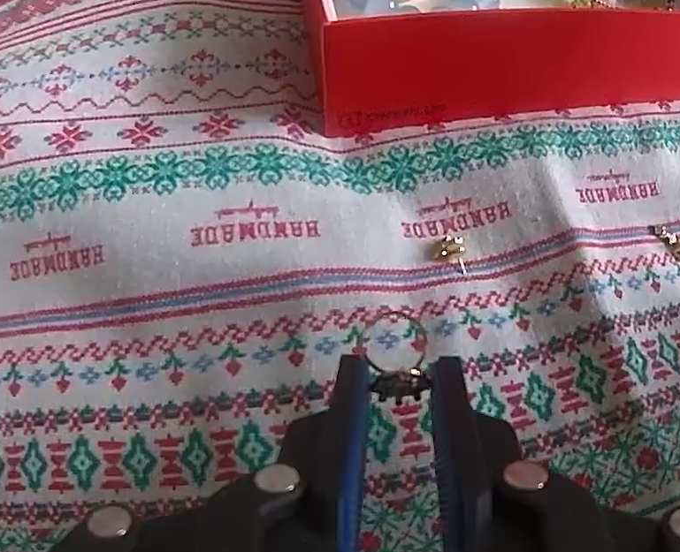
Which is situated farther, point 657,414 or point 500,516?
point 657,414

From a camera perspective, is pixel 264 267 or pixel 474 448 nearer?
pixel 474 448

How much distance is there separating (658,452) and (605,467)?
18 millimetres

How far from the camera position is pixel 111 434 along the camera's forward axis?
0.494 ft

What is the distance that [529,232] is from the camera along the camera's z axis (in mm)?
183

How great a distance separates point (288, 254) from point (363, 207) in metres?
0.033

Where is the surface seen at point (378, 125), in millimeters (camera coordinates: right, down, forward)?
(14, -57, 202)

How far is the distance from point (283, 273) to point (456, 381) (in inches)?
2.97

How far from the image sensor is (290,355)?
162 mm

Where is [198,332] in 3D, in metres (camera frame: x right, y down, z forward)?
(-0.044, 0.018, 0.164)

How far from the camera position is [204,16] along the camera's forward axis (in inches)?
8.33

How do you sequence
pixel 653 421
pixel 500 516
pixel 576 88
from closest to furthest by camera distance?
1. pixel 500 516
2. pixel 653 421
3. pixel 576 88

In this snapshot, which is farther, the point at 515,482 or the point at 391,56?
the point at 391,56

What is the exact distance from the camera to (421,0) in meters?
0.178

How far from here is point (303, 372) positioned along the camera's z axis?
159mm

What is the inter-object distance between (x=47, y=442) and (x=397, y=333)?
11.7 cm

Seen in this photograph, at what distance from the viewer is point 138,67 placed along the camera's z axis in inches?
7.72

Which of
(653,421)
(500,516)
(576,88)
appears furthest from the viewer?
(576,88)

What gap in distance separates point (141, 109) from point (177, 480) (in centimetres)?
13.4

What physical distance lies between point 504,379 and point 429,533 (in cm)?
5.4

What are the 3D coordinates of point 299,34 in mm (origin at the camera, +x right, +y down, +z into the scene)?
(-20, -107, 225)

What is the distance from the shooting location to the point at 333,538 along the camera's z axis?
74 mm

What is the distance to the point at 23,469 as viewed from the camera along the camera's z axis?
5.64 inches
